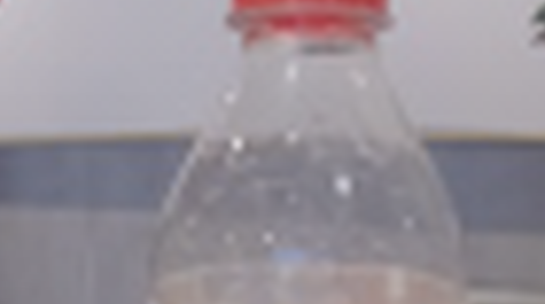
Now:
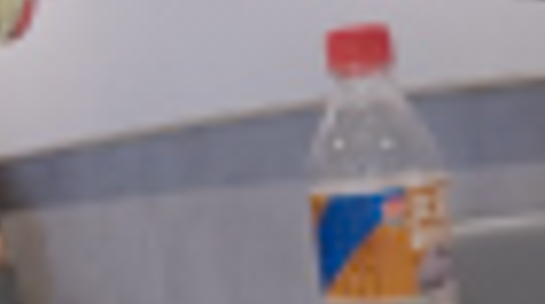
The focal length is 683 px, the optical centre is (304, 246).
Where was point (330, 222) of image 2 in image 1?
out of view
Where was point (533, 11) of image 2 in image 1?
out of view
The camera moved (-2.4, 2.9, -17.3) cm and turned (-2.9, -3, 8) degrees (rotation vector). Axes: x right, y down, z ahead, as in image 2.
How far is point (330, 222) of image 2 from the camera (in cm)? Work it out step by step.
Same point in image 1: out of view, so can't triangulate
Depth by eye: about 29.6 cm
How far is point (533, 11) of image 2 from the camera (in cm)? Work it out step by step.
Same point in image 1: out of view, so can't triangulate
Depth by eye: about 121.9 cm
